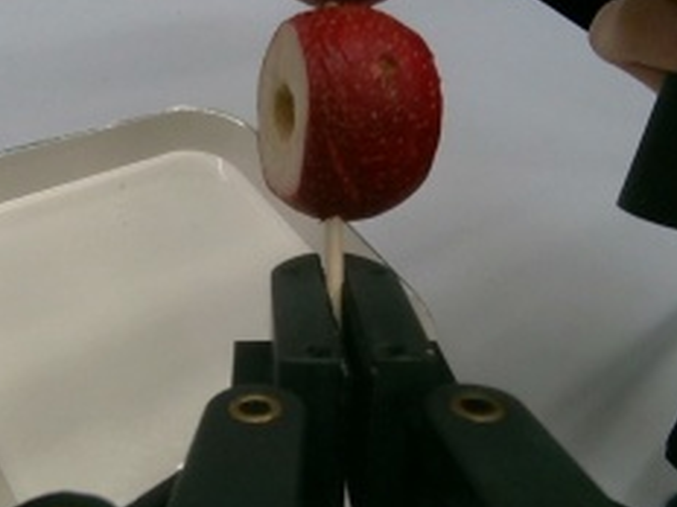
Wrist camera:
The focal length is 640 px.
Q1. What's the depth of point (468,152) in this frame in metres?
A1. 0.335

Q2. For this image, determine the depth of point (631,36). In metres, please.
A2. 0.148

Q3. I need to know: is point (74,152) over 0.5m from the camera?
A3. no

Q4. How far does the camera sit from point (468,249) in metres?
A4. 0.286

Q5. I'm trying to figure out if point (415,205) or point (564,429) is closer to the camera. Which?
A5. point (564,429)

Q6. depth from camera for point (634,493)
In metres, please.
A6. 0.226

